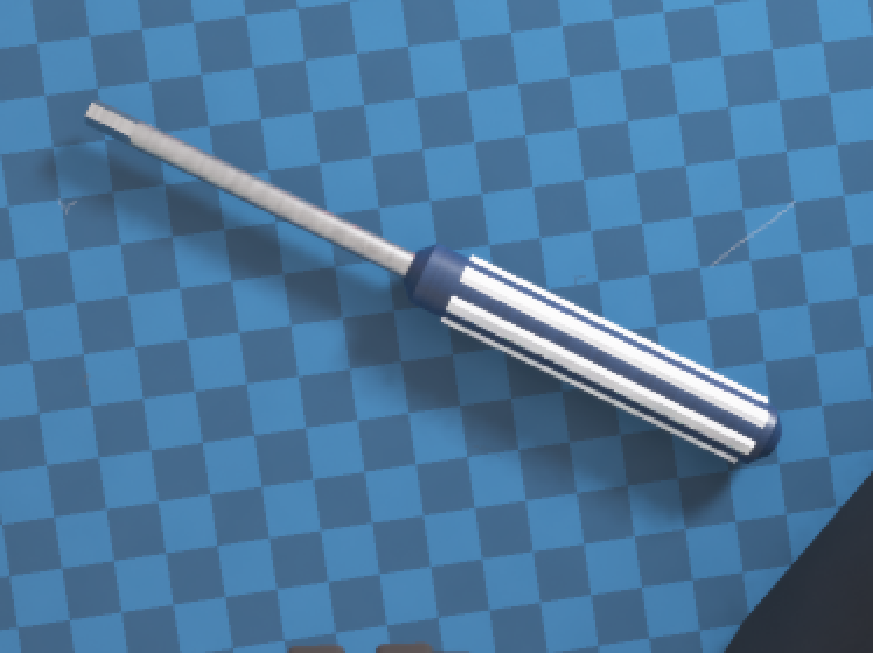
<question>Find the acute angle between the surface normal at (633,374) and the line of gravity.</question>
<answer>Roughly 8°</answer>
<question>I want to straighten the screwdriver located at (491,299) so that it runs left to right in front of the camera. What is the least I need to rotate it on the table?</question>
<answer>Roughly 26°</answer>
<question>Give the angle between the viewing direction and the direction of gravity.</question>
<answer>Roughly 5°</answer>
